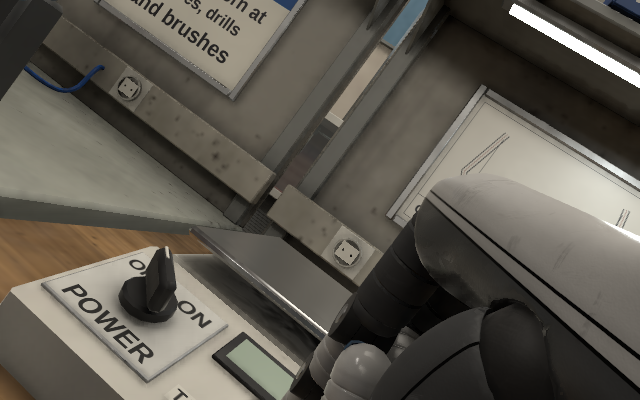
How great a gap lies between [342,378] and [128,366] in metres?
0.126

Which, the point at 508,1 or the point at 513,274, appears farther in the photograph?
the point at 508,1

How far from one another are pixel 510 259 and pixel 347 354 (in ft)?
0.276

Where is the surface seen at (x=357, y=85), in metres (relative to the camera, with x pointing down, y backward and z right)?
(-0.981, -4.030, 0.321)

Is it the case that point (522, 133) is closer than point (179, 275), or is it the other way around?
point (179, 275)

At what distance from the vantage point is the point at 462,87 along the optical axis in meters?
0.974

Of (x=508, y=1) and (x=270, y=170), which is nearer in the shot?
(x=508, y=1)

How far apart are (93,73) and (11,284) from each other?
0.872 metres

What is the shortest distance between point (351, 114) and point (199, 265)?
0.678 meters

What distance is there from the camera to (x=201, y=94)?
107.5cm

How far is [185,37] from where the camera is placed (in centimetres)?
109.4

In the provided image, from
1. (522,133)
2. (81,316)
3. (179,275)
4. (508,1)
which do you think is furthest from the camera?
(522,133)

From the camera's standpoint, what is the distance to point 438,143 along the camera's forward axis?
959 millimetres

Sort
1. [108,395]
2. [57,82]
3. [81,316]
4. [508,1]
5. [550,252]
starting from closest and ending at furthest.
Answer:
[550,252]
[108,395]
[81,316]
[508,1]
[57,82]

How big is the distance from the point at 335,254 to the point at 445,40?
0.506m

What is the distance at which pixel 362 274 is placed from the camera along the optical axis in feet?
2.981

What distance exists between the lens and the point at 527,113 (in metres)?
0.935

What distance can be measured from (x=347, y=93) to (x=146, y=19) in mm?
3030

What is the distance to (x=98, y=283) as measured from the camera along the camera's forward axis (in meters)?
0.272

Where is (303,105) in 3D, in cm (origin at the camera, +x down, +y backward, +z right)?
(-20.2, -100.5, -3.5)

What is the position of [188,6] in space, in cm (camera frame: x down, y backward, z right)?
(-45.3, -110.2, -30.8)

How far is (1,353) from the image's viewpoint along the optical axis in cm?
23.3

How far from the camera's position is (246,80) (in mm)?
1048
